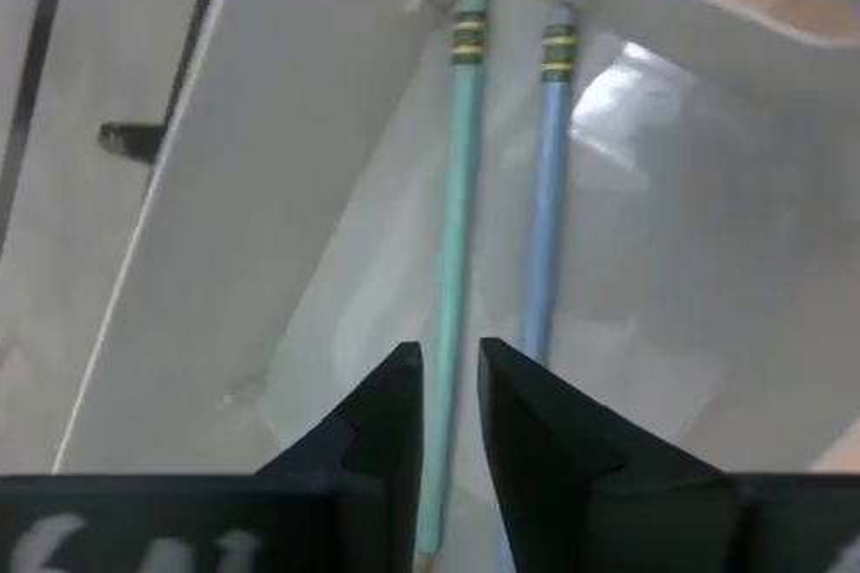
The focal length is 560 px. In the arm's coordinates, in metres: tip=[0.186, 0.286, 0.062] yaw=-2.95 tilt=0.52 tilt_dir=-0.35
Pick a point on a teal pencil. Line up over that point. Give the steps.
Teal pencil: at (468, 56)
Where the gripper would land: (525, 312)
Gap right in the image ≈ -0.016 m
Gap up in the image ≈ 0.074 m
Image right, in the arm's axes = (cos(yaw), sin(yaw)) = (cos(-2.95), sin(-2.95)) = (-0.982, -0.190)
Image up, in the arm's axes = (-sin(yaw), cos(yaw)) = (0.190, -0.982)
Move = gap right * image right + gap up * image up = -0.016 * (-0.982, -0.190) + 0.074 * (0.190, -0.982) = (0.030, -0.070) m
New position = tip + move = (0.186, 0.286) + (0.030, -0.070) = (0.216, 0.216) m
Length of the move = sqrt(0.030^2 + (-0.070)^2) = 0.076 m
Lined up before moving (within 0.02 m)? 0.076 >= 0.02, so no
